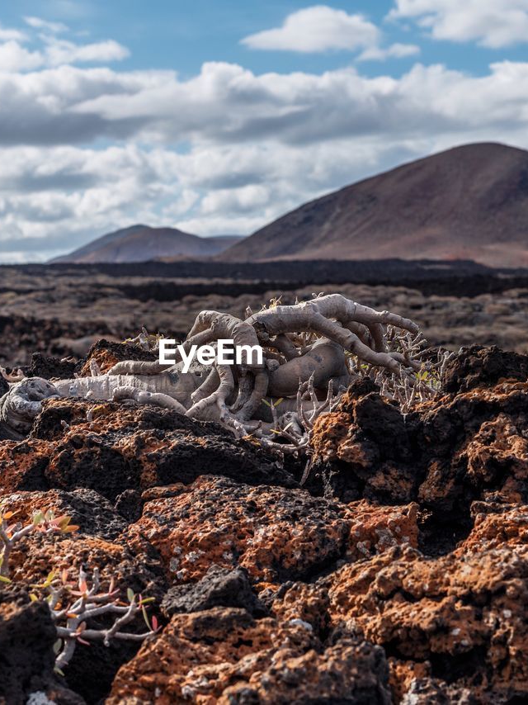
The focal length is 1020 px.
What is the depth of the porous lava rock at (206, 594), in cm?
339.1
